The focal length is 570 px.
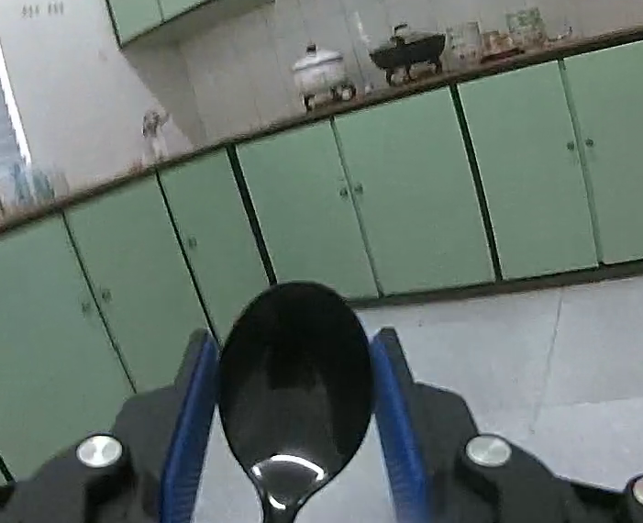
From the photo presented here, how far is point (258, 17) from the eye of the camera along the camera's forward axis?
2502 mm

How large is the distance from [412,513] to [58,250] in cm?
157.3

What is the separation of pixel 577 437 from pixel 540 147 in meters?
0.940

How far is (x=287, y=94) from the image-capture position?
2.583 m

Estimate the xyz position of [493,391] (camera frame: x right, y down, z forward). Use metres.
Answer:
(0.447, 0.342, 1.391)

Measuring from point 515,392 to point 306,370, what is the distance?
1.371 meters

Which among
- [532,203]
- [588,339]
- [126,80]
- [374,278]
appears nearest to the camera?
[588,339]

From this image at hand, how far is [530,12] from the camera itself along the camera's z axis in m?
1.610

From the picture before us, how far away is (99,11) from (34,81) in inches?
21.61

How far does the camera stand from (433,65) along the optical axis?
199.3cm

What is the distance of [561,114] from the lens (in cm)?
159.1

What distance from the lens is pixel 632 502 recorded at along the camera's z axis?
0.069 metres

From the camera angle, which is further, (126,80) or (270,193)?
(126,80)

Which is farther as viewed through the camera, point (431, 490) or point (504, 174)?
point (504, 174)

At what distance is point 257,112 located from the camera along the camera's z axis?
8.830 ft

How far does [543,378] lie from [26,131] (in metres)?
2.018

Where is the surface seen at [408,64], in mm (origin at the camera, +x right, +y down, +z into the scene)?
(331, -728, 1993)

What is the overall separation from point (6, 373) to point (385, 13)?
1984mm

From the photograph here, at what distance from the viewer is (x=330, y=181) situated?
2.059 metres

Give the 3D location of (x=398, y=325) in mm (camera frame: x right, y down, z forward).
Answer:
(271, 226, 1965)

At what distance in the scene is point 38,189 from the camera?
6.393 feet

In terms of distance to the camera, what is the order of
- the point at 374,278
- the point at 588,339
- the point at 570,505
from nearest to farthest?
the point at 570,505
the point at 588,339
the point at 374,278

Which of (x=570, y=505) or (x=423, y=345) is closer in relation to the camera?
(x=570, y=505)
